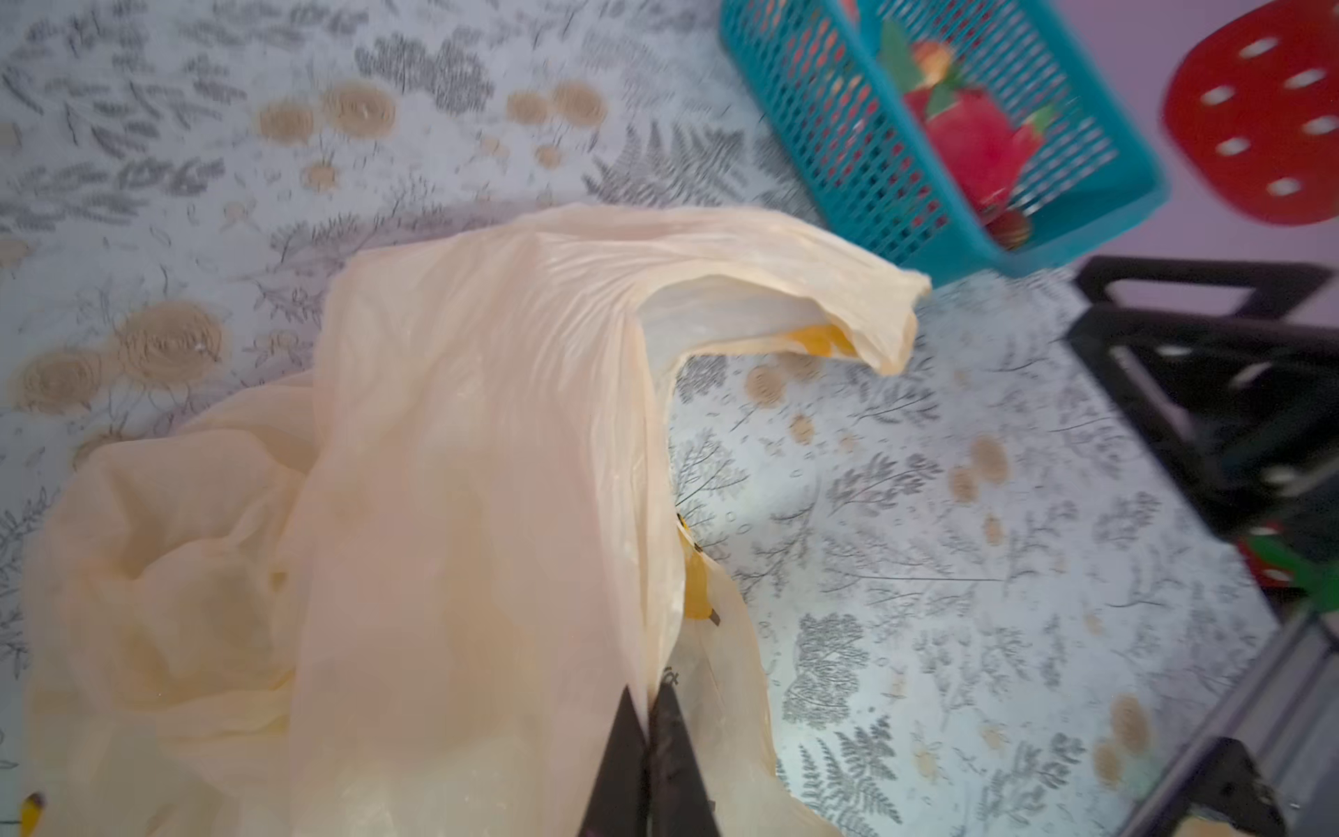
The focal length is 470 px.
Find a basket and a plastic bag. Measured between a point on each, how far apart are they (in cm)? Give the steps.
Basket: at (890, 199), depth ≈ 32.3 cm
Plastic bag: at (272, 600), depth ≈ 20.2 cm
Difference across the image ≈ 39.6 cm
Depth difference = 32.3 - 20.2 = 12.1 cm
Distance = √(difference across the image² + depth difference²) = √(39.6² + 12.1²) = 41.4 cm
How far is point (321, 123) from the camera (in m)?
0.29
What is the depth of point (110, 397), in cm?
22.0
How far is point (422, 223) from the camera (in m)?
0.29
